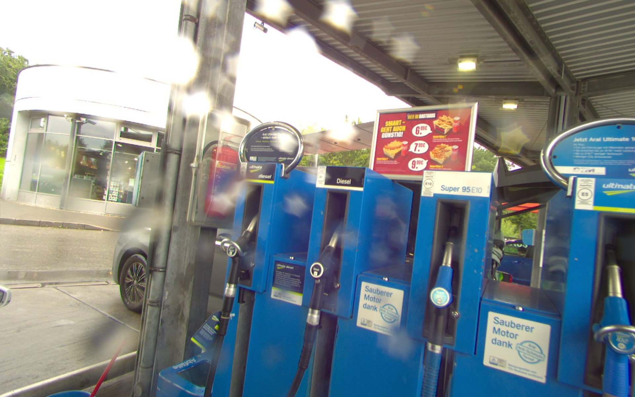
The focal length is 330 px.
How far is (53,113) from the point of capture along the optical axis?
13.2 meters

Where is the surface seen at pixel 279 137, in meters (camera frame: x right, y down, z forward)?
(-0.17, -0.30, 1.43)

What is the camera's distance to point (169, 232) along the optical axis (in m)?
3.66

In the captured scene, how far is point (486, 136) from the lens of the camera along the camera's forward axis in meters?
1.26

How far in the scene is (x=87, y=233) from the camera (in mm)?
8973

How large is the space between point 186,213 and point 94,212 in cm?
1364

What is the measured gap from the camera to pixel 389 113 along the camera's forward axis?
4.37 feet

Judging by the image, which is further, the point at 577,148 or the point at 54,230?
the point at 54,230

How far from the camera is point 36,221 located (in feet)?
29.4

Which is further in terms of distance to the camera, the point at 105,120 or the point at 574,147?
the point at 105,120

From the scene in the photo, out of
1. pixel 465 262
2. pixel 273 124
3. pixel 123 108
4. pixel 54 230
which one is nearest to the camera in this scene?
pixel 273 124

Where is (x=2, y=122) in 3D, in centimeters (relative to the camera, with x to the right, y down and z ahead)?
(-2942, -762, 3032)

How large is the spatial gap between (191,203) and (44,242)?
745cm

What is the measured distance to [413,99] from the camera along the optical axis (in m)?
1.37

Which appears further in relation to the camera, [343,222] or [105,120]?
[105,120]

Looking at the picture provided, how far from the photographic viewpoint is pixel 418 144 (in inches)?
51.4

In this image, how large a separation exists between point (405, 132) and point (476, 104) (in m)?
0.28

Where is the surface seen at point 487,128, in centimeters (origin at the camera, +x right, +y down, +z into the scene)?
(63, -28, 123)

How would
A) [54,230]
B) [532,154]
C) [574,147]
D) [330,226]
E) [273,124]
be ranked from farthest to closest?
[532,154] > [54,230] > [574,147] > [330,226] > [273,124]

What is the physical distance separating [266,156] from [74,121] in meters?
14.9

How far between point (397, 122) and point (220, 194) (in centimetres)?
99

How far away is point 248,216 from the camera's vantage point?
1.97m

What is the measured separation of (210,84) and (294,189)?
3.52 ft
